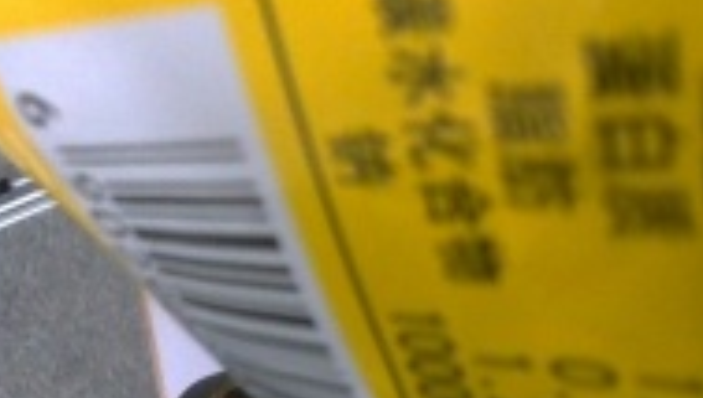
How far into the scene is the spot at (35,344), counting from the camera, in mm? Tell me briefly. Answer: 1100 millimeters or so.
how far away is the spot at (20,295) from the camera in this shot
Give it in mm. Tell me briefly. Answer: About 1156 millimeters from the camera.
what's the real distance the spot at (20,295) to the spot at (42,340)
Give it in mm. Tell me briefly. Answer: Just about 88 millimeters.
Estimate the camera's range to the spot at (109,373). Give it in mm. Tell me briefly. Answer: 1048 millimeters, roughly.
Estimate the distance from the camera to the spot at (98,299). Give it in mm. Answer in a sentence. Answer: I'd estimate 1120 millimeters.
